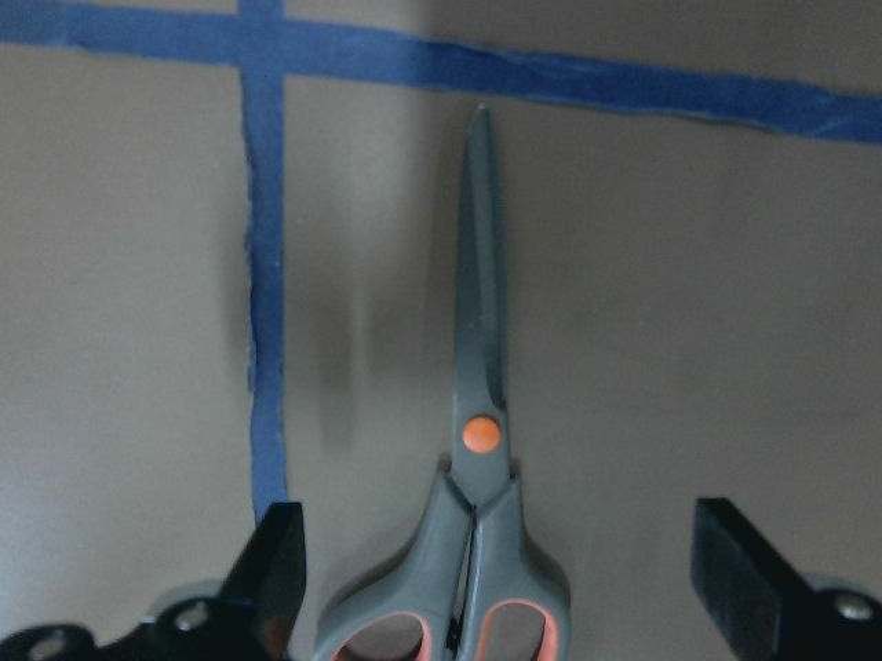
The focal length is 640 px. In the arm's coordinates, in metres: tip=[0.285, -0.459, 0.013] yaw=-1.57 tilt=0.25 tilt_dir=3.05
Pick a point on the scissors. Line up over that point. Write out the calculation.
Scissors: pixel (473, 519)
Spot straight below the gripper: (490, 509)
Gap right in the image ≈ -0.004 m
Gap up in the image ≈ -0.005 m
Image right, in the arm's axes = (cos(yaw), sin(yaw)) = (cos(-1.57), sin(-1.57)) = (0.001, -1.000)
Image up, in the arm's axes = (-sin(yaw), cos(yaw)) = (1.000, 0.001)
Move = gap right · image right + gap up · image up = -0.004 · (0.001, -1.000) + (-0.005) · (1.000, 0.001) = (-0.005, 0.004) m
Target = tip + move = (0.285, -0.459) + (-0.005, 0.004) = (0.280, -0.455) m
Length of the move = √((-0.005)² + 0.004²) = 0.006 m
Already lined up (within 0.02 m)? 0.006 < 0.02, so yes
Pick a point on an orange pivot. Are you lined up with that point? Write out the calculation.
Orange pivot: pixel (483, 434)
Spot straight below the gripper: (490, 509)
Gap right in the image ≈ -0.002 m
Gap up in the image ≈ 0.025 m
Image right, in the arm's axes = (cos(yaw), sin(yaw)) = (cos(-1.57), sin(-1.57)) = (0.001, -1.000)
Image up, in the arm's axes = (-sin(yaw), cos(yaw)) = (1.000, 0.001)
Move = gap right · image right + gap up · image up = -0.002 · (0.001, -1.000) + 0.025 · (1.000, 0.001) = (0.025, 0.002) m
Target = tip + move = (0.285, -0.459) + (0.025, 0.002) = (0.310, -0.457) m
Length of the move = √(0.025² + 0.002²) = 0.025 m
Lined up (within 0.02 m)? 0.025 ≥ 0.02, so no
